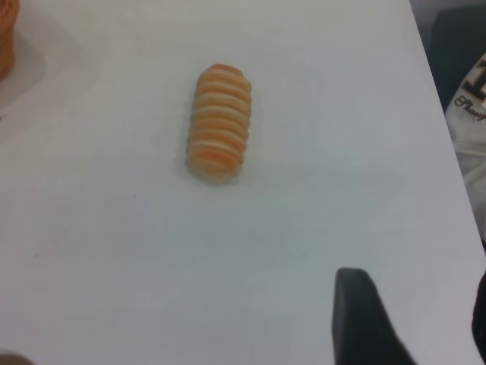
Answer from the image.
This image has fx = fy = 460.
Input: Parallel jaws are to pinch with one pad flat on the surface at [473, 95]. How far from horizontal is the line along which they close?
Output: 21 deg.
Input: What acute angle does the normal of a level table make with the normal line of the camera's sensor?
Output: 32 deg.
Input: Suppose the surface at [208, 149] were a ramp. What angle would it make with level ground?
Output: 19 deg.
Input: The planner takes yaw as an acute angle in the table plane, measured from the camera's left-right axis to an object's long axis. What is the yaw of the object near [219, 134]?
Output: 85 deg.
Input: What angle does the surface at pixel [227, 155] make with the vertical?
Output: 65 deg.
